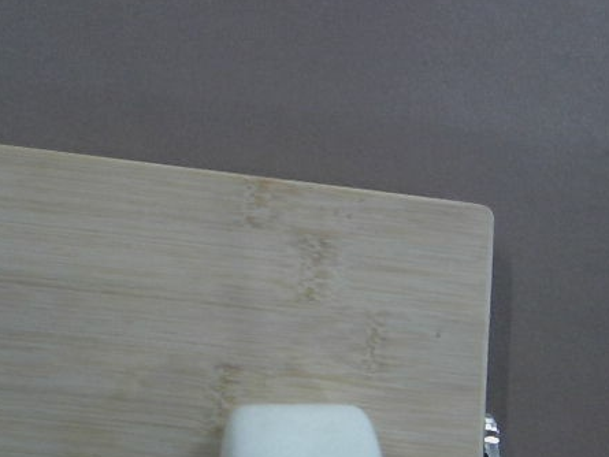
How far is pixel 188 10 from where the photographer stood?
21.1cm

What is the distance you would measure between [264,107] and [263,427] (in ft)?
0.347

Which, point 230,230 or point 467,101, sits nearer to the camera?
point 230,230

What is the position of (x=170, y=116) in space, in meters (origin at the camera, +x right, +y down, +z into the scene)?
(-0.043, -0.035, 0.201)

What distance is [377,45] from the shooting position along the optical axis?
216mm

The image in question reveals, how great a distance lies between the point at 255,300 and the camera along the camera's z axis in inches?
6.91

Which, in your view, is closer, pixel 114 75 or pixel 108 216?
pixel 108 216

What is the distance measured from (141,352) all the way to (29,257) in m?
0.041

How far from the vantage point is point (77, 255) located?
6.79 inches

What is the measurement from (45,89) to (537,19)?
0.540 ft

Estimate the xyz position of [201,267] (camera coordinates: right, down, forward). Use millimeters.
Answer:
(-29, 11, 176)

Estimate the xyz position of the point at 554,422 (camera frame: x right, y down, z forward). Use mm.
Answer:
(75, 59, 196)

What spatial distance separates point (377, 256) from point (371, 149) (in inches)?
1.63

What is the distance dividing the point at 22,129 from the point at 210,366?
0.314ft

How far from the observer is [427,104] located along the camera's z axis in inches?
8.41

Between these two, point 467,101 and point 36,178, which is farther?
point 467,101

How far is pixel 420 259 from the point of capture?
18.4 cm

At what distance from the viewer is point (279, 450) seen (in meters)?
0.136

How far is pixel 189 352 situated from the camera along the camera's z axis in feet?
0.558

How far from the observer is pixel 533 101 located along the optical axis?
0.218 meters
